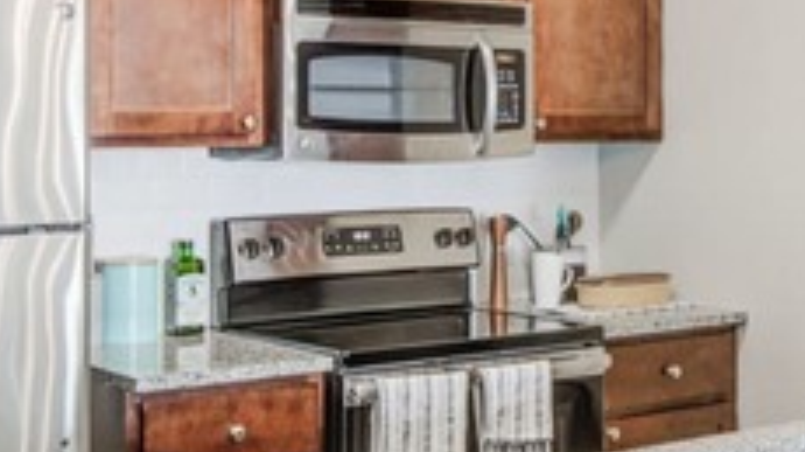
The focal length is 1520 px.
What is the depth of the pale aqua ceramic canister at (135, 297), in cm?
345.3
